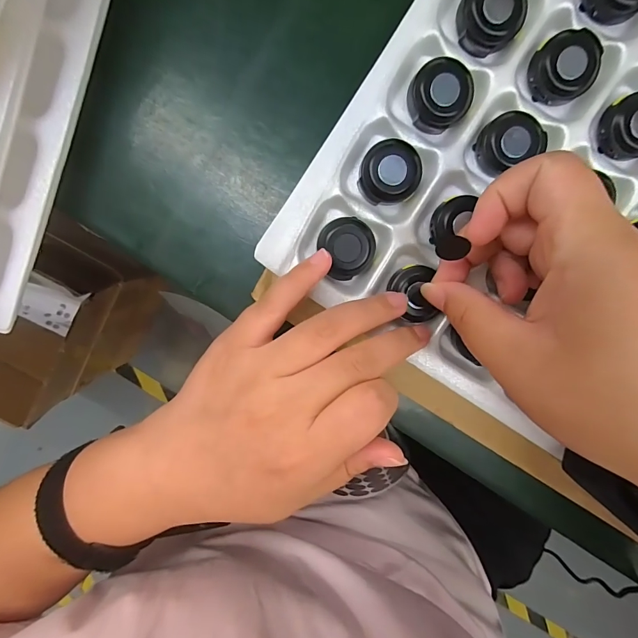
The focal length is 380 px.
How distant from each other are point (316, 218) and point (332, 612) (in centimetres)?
20.3

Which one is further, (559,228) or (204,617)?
(204,617)

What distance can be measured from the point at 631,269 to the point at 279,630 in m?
0.208

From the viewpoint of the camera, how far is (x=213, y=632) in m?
0.170

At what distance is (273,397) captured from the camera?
15.9 cm

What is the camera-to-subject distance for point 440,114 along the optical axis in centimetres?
18.1

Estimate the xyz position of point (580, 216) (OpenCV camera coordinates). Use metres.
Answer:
(0.085, -0.034, 0.124)

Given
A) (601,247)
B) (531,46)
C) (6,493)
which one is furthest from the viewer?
(6,493)

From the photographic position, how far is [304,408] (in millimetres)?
156

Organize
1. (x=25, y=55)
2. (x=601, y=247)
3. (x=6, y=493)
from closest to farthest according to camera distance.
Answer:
(x=601, y=247), (x=25, y=55), (x=6, y=493)

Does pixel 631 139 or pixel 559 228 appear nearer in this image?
pixel 559 228

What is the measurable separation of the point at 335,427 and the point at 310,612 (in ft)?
0.369

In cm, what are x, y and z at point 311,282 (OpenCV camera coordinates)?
(-0.3, -1.7, 17.6)

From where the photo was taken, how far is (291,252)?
0.624 feet

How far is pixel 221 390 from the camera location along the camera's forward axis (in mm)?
170

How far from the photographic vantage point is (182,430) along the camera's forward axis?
0.177 meters

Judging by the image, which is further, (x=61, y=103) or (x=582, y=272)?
(x=61, y=103)

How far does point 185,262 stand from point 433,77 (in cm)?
15.3

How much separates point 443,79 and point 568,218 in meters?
0.096

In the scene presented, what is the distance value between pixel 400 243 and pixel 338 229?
3.2 cm

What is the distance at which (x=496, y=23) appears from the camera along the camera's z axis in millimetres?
173

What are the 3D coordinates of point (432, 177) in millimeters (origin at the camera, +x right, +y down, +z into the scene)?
(56, -70, 188)

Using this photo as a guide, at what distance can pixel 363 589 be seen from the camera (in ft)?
0.695
